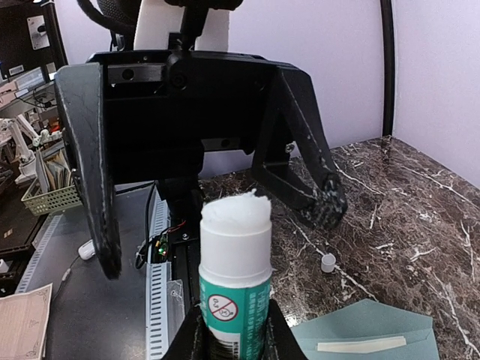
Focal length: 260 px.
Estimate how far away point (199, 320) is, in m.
0.072
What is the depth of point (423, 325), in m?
0.265
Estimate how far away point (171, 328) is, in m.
0.350
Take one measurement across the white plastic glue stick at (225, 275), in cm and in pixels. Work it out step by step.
Actual span ≈ 2.1 cm
Opposite edges: (199, 275), (271, 275)
Span in the image = 271 − 199 = 72 px
